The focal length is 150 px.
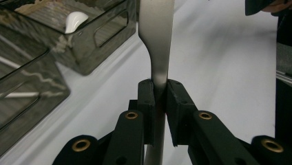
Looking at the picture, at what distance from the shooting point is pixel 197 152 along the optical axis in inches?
2.68

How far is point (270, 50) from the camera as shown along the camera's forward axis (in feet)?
0.958

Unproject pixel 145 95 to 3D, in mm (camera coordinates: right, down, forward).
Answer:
(-1, 7, 83)

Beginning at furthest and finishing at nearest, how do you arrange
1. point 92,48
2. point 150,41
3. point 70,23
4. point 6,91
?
1. point 70,23
2. point 92,48
3. point 6,91
4. point 150,41

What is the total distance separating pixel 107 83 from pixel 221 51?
0.221 m

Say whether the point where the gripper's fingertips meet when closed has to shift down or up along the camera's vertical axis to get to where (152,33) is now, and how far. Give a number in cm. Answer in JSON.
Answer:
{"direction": "up", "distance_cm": 3.6}

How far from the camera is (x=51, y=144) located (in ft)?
0.563

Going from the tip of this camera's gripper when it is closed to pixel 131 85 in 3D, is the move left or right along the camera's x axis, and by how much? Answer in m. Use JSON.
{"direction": "left", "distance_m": 0.031}

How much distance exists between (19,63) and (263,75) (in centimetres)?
40.3

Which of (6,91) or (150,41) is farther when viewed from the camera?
(6,91)

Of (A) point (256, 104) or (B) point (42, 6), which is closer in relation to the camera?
(A) point (256, 104)

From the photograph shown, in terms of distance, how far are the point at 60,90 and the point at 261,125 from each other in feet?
0.882

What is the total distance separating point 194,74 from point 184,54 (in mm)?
49

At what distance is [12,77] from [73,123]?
3.27 inches

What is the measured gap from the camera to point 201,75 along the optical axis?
247 mm

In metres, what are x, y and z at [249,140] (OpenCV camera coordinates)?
(0.128, 0.072, 0.185)

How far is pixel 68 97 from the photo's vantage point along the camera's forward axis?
0.690 feet

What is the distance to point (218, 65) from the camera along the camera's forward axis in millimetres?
262

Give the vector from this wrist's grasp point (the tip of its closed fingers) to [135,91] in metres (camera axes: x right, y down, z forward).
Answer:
(-0.024, 0.005, 0.108)

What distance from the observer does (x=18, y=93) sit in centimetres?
14.5

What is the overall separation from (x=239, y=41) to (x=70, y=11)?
1.267 feet

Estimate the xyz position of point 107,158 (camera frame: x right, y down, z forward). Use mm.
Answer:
(-12, 24, 47)

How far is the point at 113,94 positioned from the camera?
21.7 centimetres

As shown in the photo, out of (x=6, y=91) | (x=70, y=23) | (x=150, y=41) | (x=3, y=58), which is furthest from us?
(x=70, y=23)

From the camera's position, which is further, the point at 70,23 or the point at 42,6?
the point at 42,6

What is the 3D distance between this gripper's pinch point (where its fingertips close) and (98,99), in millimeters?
124

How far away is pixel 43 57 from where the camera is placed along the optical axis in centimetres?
15.3
